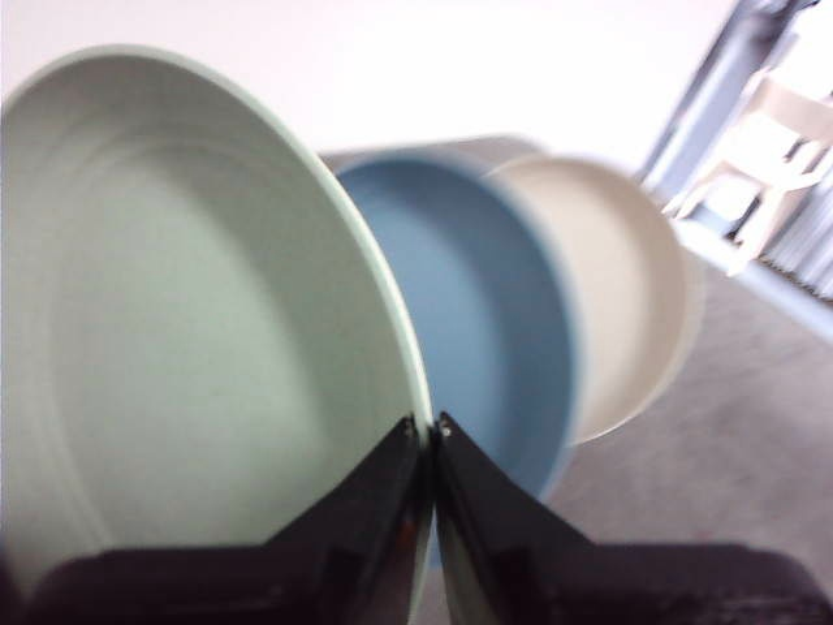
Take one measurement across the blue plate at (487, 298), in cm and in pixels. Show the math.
True size ≈ 16.3 cm
Edges: (421, 156), (554, 478)
Size in pixels = sqrt((554 - 421)^2 + (478 - 156)^2) = 348 px
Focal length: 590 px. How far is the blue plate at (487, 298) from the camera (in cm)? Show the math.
Distance = focal length * true size / size in pixels = 590 * 16.3 / 348 = 27.6 cm
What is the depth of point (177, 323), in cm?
17.4
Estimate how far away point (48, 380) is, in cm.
19.1
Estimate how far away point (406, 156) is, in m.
0.297
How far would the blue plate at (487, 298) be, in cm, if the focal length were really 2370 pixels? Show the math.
Distance = focal length * true size / size in pixels = 2370 * 16.3 / 348 = 111.0 cm
